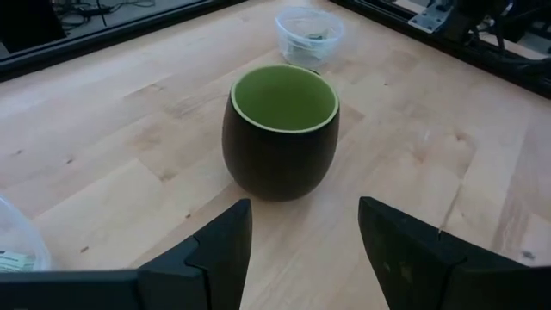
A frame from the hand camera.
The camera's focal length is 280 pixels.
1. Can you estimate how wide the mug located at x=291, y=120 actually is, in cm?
9.4 cm
